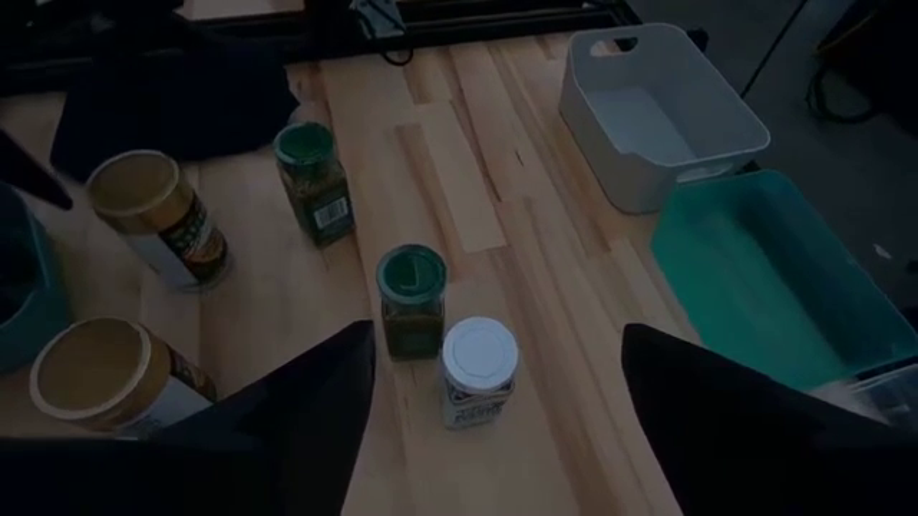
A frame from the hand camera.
1. Say the green-topped jar @ (313, 178) is blown leftward. Does it drift toward the middle or the edge of the image?
the edge
2. To bring the white-topped spice jar @ (479, 356) into the middle of the view after focusing on the green-topped jar @ (313, 178), should I tell the operator to pan left or right?
right
